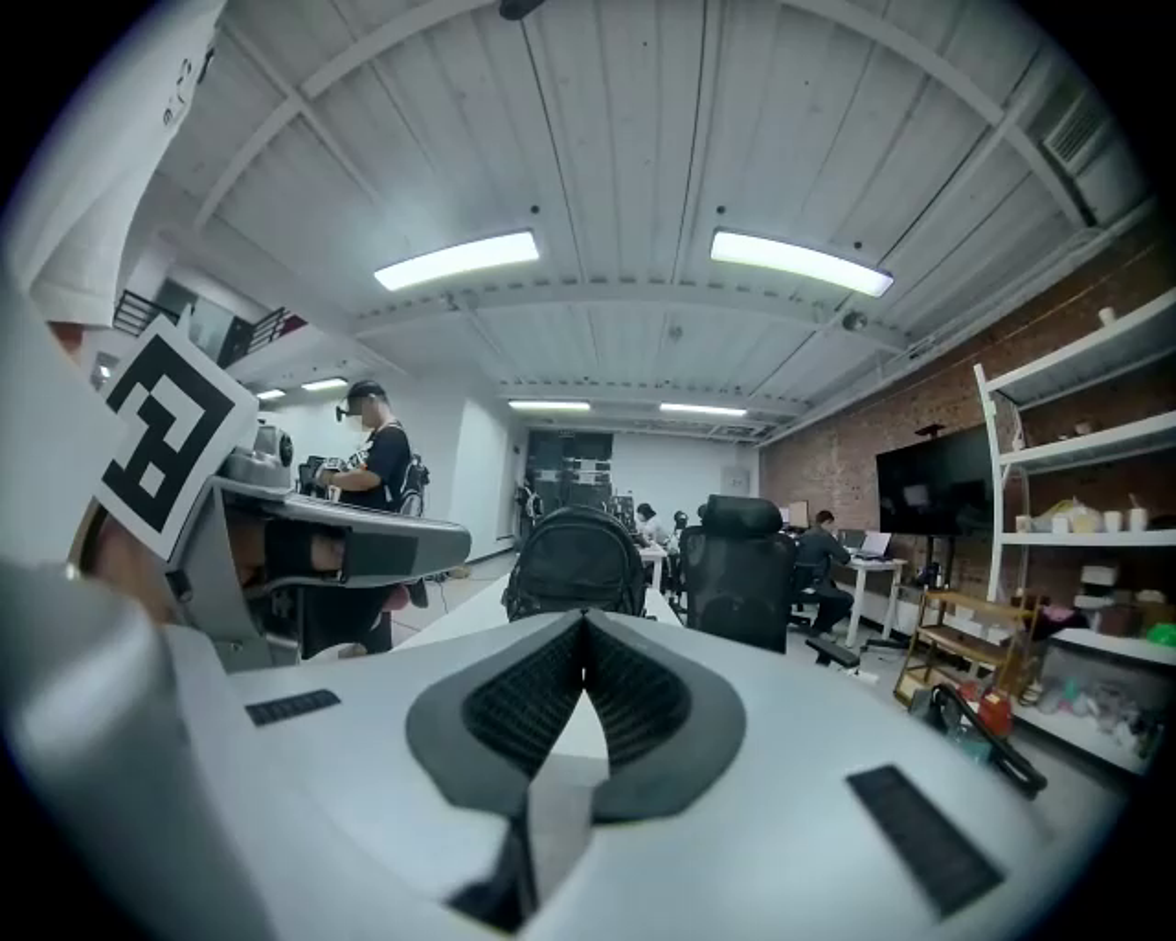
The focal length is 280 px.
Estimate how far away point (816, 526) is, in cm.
212.7
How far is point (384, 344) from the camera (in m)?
2.955
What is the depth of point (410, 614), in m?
2.011
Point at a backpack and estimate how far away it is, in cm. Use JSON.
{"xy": [574, 561], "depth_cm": 56.6}
